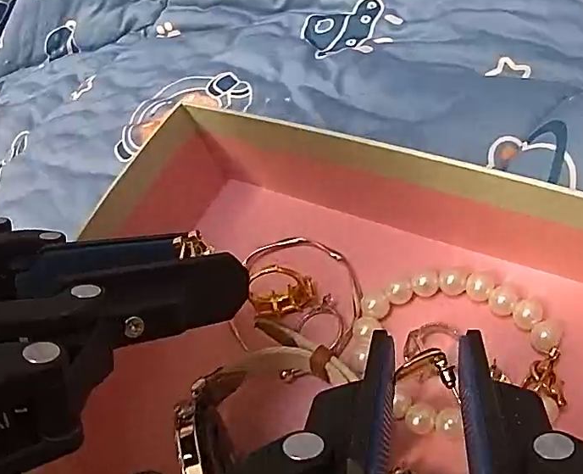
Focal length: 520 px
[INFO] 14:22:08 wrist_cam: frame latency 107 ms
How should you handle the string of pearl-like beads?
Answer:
Gently, without pulling on it
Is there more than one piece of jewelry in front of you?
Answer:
Yes, there are several
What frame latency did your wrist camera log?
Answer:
The logged frame latency was 107 ms.
From this vantage point, how far off is the surface at [270, 415]? No need to be exact.
Answer:
17 cm.
Which has the larger distance to the camera, the watch at [195, 426] or the surface at [297, 306]?
Answer:
The surface at [297, 306].
Checking: how far is the surface at [518, 86] from the watch at [195, 426]? No need to be exact.
Answer:
19 cm.
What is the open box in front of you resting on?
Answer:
A blue patterned fabric, like a quilt
